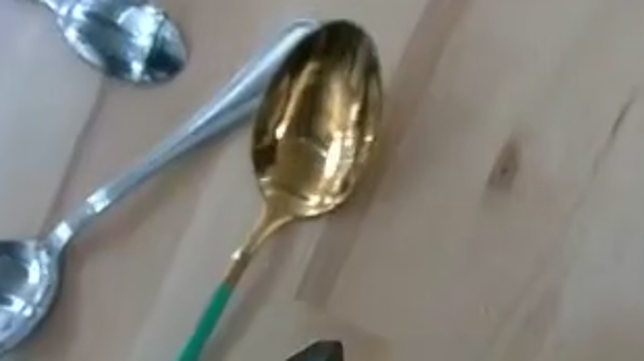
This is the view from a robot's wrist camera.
<question>How far is the spot at pixel [580, 63] to the spot at pixel [476, 241] in centimetres? A rough figure will do. Don't use digits.</question>
<answer>Seven centimetres.</answer>
<question>Between the spot at pixel [208, 183] and the spot at pixel [227, 44], how far is it in centimetres? A rough figure will do. Don't use digits.</question>
<answer>Five centimetres.</answer>
<question>Is the spot at pixel [115, 198] farther from the camera than the spot at pixel [580, 63], or is it the other way around?</question>
<answer>The spot at pixel [115, 198].</answer>
<question>Is it the case that the spot at pixel [640, 156] is closer to the camera than the spot at pixel [208, 183]? Reply YES or NO.</question>
<answer>YES.</answer>
<question>Distance of the spot at pixel [433, 235] from the lens in centimetres? A rough figure will do. Don't use digits.</question>
<answer>Twenty-two centimetres.</answer>
<question>What's the distance from my viewpoint to the spot at pixel [476, 241] in centimetres? A rough figure will do. Don't use digits.</question>
<answer>Twenty-two centimetres.</answer>
<question>What's the distance between the spot at pixel [115, 198] and the spot at pixel [640, 156] in centimetres? A rough figure will do. Don't use digits.</question>
<answer>Eighteen centimetres.</answer>
<question>What's the distance from my viewpoint to the spot at pixel [227, 44] in centimetres? A rough figure will do. Don't use digits.</question>
<answer>Twenty-five centimetres.</answer>
